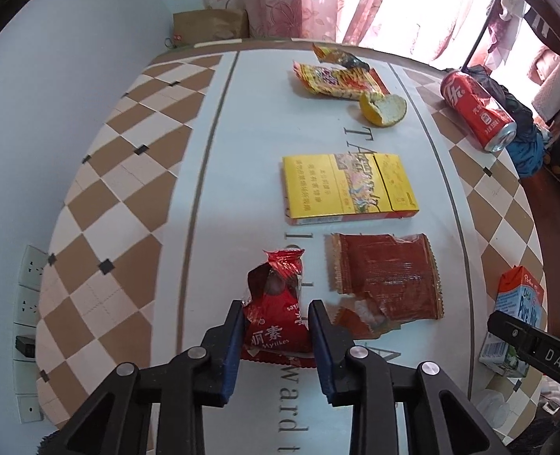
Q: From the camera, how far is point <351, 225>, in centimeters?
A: Approx. 17.2 centimeters.
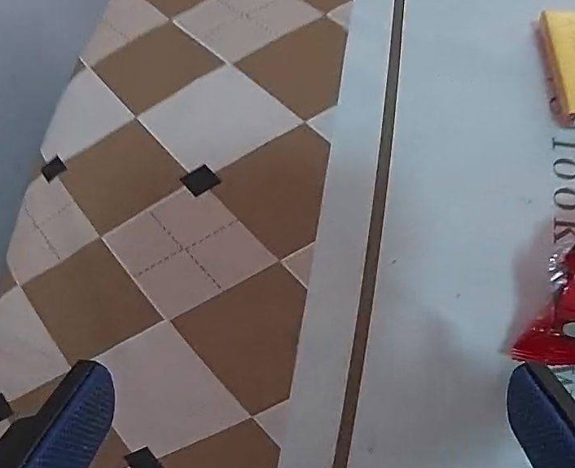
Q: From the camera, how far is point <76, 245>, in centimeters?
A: Approx. 21.6 centimeters.
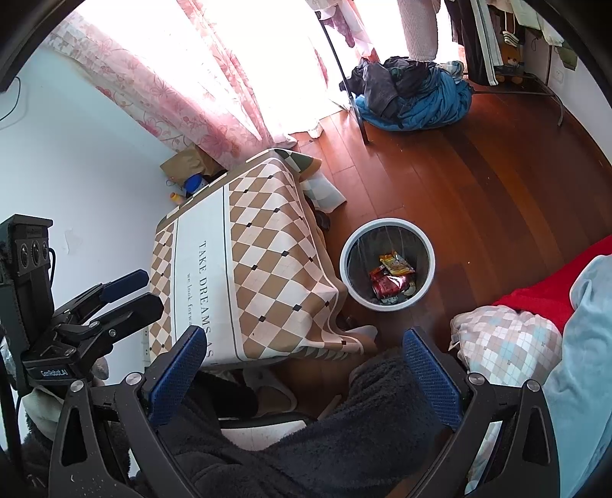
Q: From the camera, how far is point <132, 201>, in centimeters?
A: Approx. 104.0 centimeters.
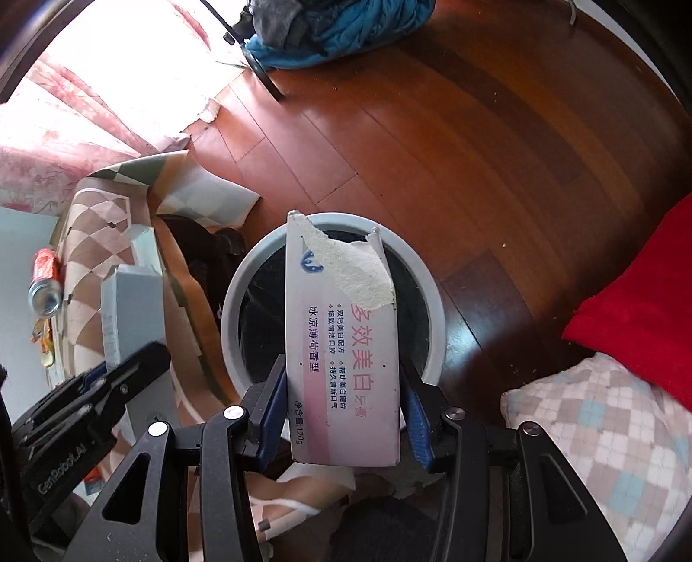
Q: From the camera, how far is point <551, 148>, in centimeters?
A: Approx. 40.5 centimeters.
